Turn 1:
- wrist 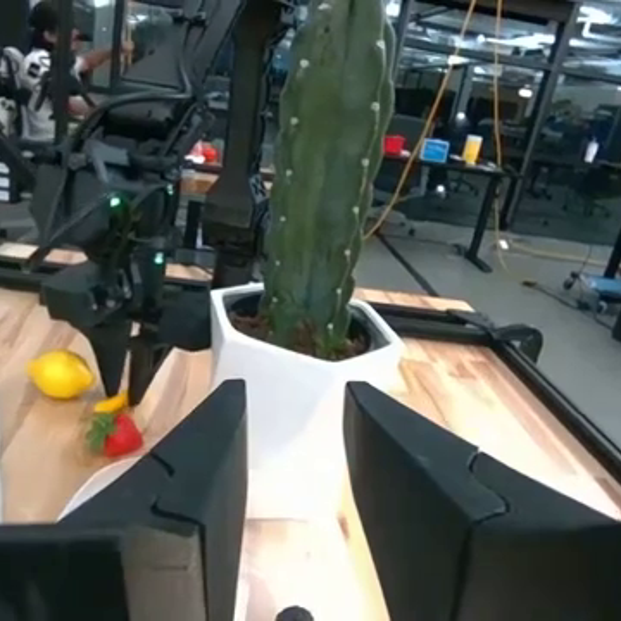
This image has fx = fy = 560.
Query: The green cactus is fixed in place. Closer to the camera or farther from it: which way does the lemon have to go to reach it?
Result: closer
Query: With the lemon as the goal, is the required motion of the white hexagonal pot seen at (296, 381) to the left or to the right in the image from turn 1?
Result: left
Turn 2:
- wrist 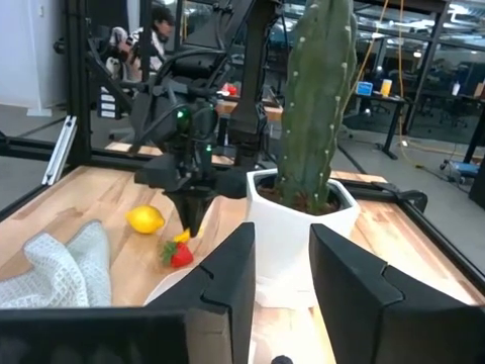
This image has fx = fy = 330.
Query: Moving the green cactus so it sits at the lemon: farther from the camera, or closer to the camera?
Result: farther
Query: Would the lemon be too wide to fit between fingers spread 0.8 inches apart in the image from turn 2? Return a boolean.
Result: true
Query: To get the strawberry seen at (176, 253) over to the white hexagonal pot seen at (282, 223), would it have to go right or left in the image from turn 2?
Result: right
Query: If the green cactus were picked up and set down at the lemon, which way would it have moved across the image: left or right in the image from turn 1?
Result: left
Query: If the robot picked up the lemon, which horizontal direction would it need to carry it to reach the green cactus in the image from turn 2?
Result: right
